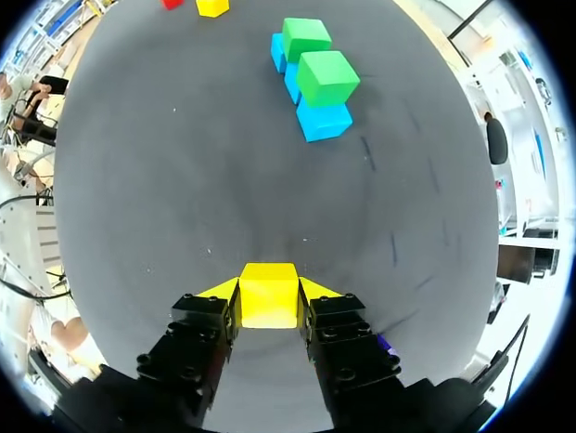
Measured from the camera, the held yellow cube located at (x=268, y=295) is 9.2 centimeters away.
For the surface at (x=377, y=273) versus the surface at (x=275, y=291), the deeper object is the surface at (x=377, y=273).
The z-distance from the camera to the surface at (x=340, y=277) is 15.6 centimeters.
